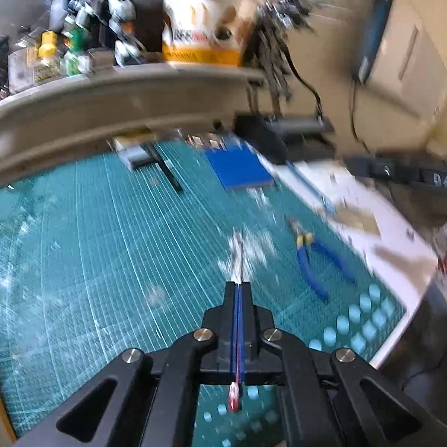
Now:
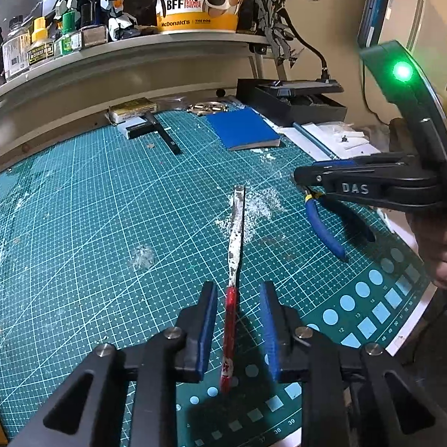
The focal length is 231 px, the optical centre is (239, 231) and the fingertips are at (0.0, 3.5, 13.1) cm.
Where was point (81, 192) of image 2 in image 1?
[88, 223]
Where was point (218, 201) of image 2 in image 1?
[218, 242]
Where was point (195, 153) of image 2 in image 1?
[195, 191]
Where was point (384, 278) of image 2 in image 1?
[362, 313]
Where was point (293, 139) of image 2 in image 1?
[285, 178]
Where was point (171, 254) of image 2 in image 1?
[180, 292]
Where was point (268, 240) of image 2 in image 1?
[263, 280]
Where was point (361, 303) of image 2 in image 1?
[341, 334]
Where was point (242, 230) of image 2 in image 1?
[241, 272]
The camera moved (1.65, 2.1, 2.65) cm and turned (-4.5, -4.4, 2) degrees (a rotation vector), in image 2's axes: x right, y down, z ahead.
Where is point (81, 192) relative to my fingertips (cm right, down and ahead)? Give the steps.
Match in image 1: (88, 223)
Lens distortion: too large to triangulate
Estimated depth ≈ 19.9 cm
Right of the camera ≈ -16.7 cm
Down from the camera ≈ -4.0 cm
Offset = (right, down, depth) - fingertips = (-16.7, -4.0, 19.9) - (0.0, 3.5, 13.1) = (-16.7, -7.5, 6.8) cm
Between the fingers? no
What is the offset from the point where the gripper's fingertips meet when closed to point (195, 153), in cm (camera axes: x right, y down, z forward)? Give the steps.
Match in image 1: (195, 191)
Lens distortion: too large to triangulate
Estimated depth ≈ 25.8 cm
Right of the camera ≈ -5.2 cm
Down from the camera ≈ -9.2 cm
Offset = (right, down, depth) - fingertips = (-5.2, -9.2, 25.8) - (0.0, 3.5, 13.1) = (-5.2, -12.7, 12.7) cm
Between the fingers? no
